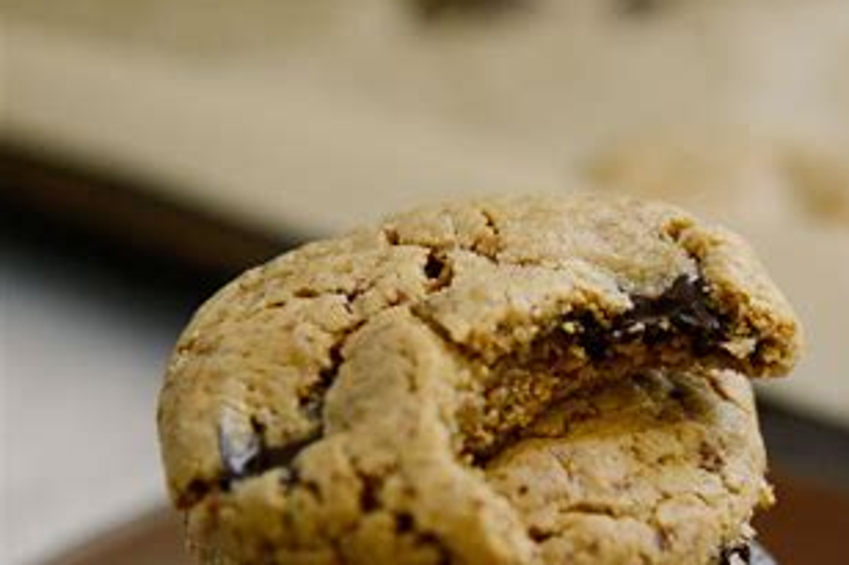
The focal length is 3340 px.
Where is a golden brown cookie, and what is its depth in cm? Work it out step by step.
Location: (464, 395)
Endpoints: (166, 450), (795, 345)
Apparent span = sqrt((795 - 166)^2 + (450 - 345)^2) = 638 px
Real span: about 7.2 cm
Distance from the camera = focal length * real span / apparent span = 3340 * 7.2 / 638 = 37.7 cm
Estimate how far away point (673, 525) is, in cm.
37.2
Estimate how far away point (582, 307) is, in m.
0.377
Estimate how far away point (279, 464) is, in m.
0.364
